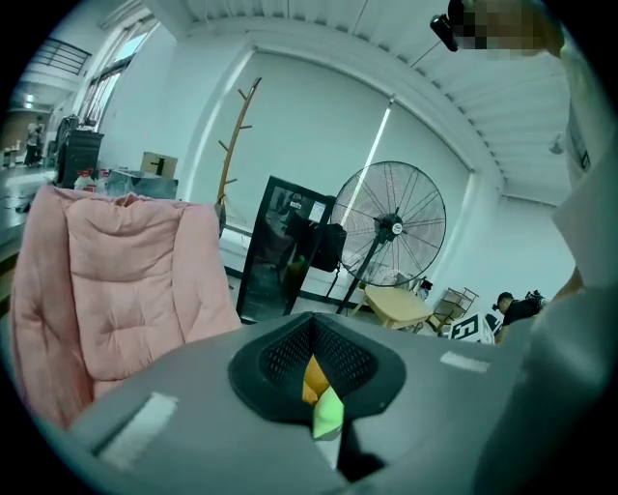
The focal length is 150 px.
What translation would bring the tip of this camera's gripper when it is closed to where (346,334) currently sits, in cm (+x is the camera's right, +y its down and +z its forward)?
(1.2, 0.0, -3.4)

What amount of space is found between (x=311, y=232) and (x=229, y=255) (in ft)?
3.244

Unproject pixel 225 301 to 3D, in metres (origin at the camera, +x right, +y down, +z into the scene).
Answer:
(-0.236, 0.156, 0.353)

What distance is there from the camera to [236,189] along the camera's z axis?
1322 millimetres

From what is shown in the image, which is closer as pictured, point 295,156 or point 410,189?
point 410,189

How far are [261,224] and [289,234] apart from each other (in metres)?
0.161

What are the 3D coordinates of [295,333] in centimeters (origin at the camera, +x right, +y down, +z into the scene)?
(-1.0, 5.7, 8.5)

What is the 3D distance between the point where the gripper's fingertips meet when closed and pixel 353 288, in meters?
1.006

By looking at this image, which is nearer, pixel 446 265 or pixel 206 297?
pixel 206 297

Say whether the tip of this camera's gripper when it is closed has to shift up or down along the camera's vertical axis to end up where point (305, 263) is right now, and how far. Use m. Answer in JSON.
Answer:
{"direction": "down", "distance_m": 0.060}

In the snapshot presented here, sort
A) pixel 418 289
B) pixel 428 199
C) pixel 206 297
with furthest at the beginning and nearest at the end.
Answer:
pixel 418 289, pixel 428 199, pixel 206 297

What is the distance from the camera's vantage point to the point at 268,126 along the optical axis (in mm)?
1168

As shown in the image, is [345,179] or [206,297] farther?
[345,179]

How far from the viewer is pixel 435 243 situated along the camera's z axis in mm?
768

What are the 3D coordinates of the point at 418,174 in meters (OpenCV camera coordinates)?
(0.629, -0.411, 0.698)

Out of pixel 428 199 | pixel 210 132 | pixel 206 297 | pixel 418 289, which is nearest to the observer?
pixel 206 297

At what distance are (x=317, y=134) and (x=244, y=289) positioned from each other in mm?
1502

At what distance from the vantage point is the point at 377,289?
1373mm

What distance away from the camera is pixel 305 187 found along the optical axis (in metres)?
1.401

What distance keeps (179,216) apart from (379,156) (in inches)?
69.62

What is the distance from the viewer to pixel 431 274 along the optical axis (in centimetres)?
179.9

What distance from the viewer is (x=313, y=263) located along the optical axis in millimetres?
1450

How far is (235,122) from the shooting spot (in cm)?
111.4

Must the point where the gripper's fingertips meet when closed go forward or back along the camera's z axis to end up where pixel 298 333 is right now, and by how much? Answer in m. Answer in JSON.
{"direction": "back", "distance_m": 0.023}

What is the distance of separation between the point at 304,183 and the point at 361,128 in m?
0.866

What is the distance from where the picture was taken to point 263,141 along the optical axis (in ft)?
3.973

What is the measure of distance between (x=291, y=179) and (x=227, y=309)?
1306 millimetres
